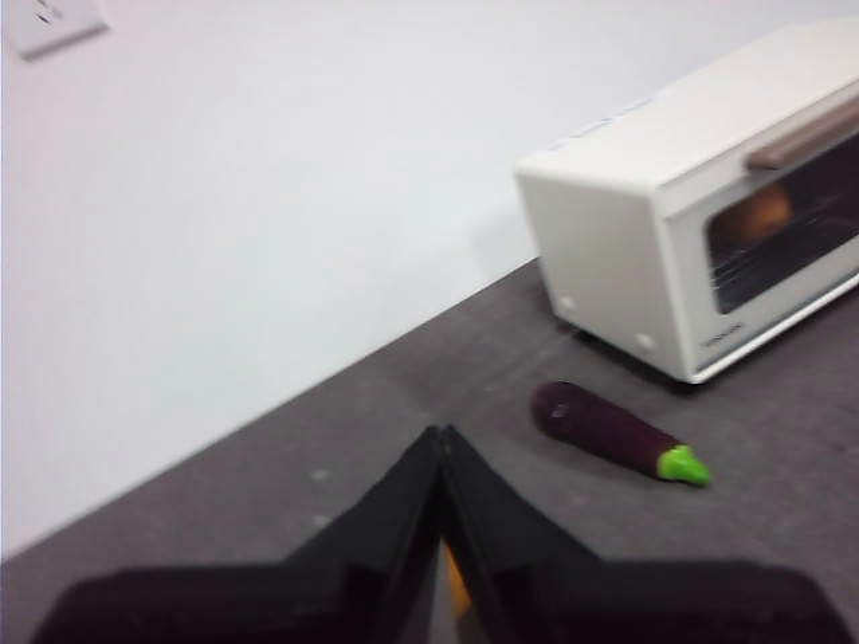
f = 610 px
Does the handle lie on the left-hand or right-hand side of the gripper?
right
For pointing straight at the handle, is the needed shift up or down in the camera frame?
up
What is the forward (approach-axis) distance from the jaw tips to the handle, in meters?
0.347
